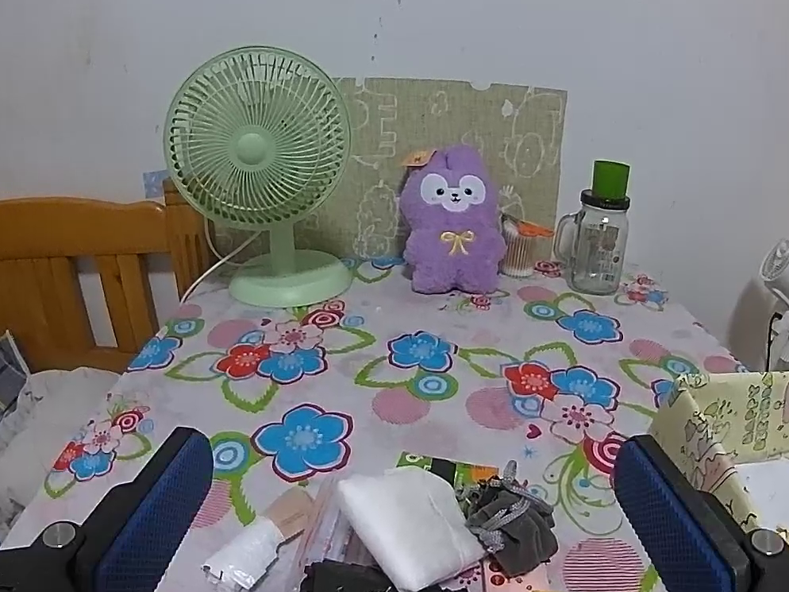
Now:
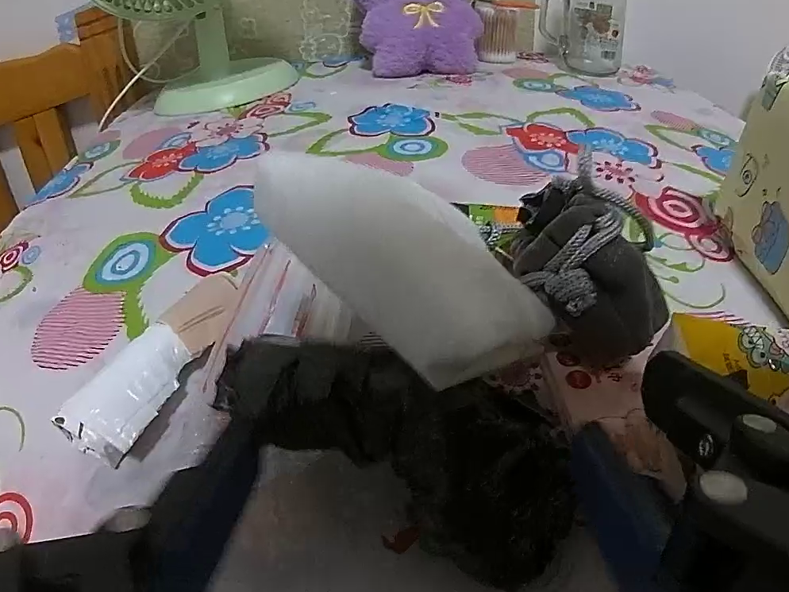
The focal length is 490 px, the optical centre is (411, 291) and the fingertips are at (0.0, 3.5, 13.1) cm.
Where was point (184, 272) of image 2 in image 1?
[271, 475]
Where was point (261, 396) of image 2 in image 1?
out of view
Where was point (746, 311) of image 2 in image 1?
[631, 540]
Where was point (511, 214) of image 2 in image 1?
[479, 474]
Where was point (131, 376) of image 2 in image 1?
[250, 548]
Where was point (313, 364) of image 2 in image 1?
[352, 587]
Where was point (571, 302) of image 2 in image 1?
[490, 547]
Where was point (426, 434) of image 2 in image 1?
out of view
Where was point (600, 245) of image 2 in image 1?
[511, 519]
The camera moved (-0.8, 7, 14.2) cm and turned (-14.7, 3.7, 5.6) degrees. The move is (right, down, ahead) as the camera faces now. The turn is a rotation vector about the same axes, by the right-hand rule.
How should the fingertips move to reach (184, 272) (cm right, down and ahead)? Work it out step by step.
Match in image 1: (271, 475)
Lens distortion: too large to triangulate
Estimated depth ≈ 22.6 cm
Right of the camera ≈ -11.4 cm
Down from the camera ≈ -1.0 cm
Offset = (right, down, depth) - fingertips = (-11.4, -1.0, 22.6) - (0.0, 3.5, 13.1) = (-11.4, -4.5, 9.5) cm
Between the fingers? no
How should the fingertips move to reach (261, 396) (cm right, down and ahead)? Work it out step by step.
Match in image 1: out of view, so can't triangulate
Estimated depth ≈ 11.8 cm
Right of the camera ≈ -3.8 cm
Down from the camera ≈ 2.7 cm
Offset = (right, down, depth) - fingertips = (-3.8, 2.7, 11.8) - (0.0, 3.5, 13.1) = (-3.8, -0.8, -1.3) cm
Between the fingers? maybe
